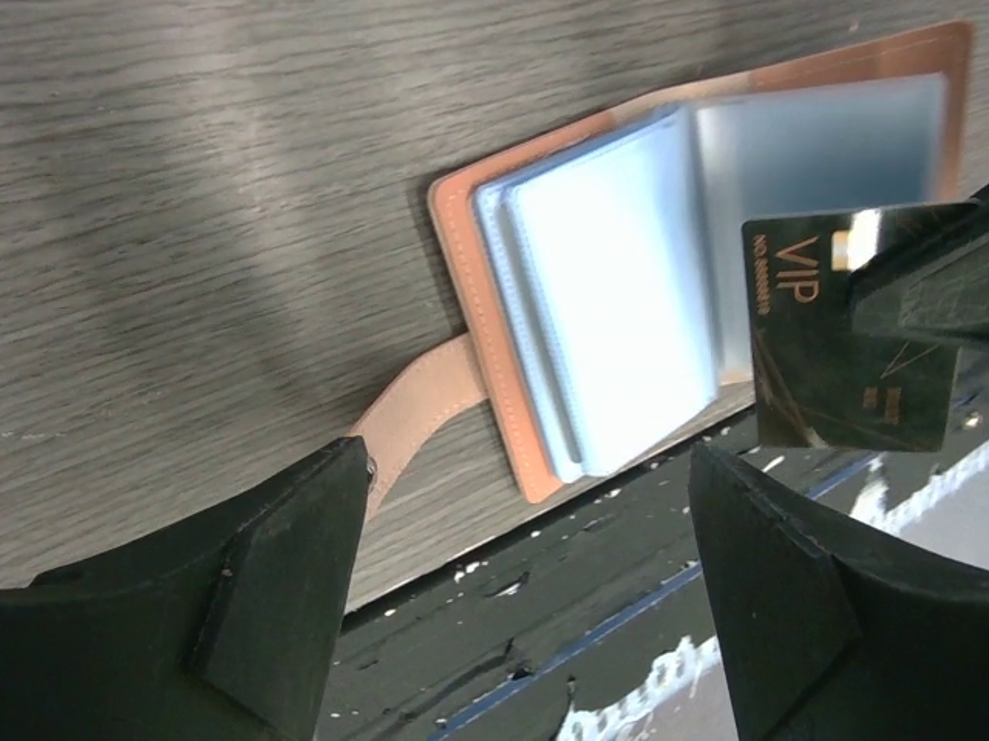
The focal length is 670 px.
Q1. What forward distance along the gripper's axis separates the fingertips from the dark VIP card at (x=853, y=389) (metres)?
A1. Close to 0.036 m.

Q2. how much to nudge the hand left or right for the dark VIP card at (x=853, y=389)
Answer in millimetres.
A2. I'd say 93 mm right.

